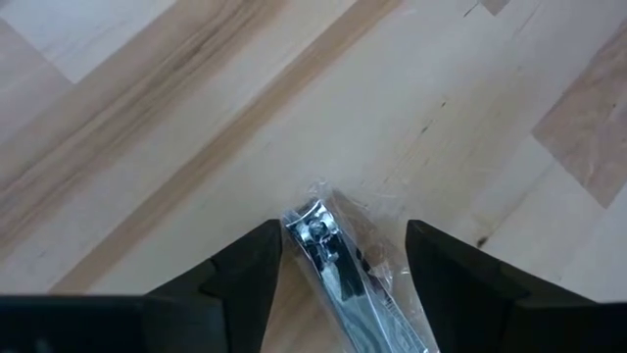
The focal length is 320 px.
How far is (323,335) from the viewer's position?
0.106 m

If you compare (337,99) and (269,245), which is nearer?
(269,245)

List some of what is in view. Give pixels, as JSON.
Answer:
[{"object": "crinkly clear packet", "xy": [328, 260]}]

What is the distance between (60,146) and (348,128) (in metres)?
0.092

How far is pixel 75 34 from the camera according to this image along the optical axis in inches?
3.95

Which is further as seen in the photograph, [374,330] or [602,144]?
[602,144]

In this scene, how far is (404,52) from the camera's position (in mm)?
120

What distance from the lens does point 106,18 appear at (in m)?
0.103

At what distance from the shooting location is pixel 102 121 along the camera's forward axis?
100 millimetres

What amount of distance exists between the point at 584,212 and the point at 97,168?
0.179m

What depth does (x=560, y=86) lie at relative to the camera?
130 millimetres

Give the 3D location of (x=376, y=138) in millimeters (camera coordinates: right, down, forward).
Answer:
(23, -14, 115)

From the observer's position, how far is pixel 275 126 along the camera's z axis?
10.9 cm

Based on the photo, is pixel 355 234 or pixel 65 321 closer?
pixel 65 321

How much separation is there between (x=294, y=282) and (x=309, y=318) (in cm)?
1.3

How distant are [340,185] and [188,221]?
2.02 inches

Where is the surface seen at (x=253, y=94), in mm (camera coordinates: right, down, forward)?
(-21, -28, 108)

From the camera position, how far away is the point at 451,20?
12.4 cm
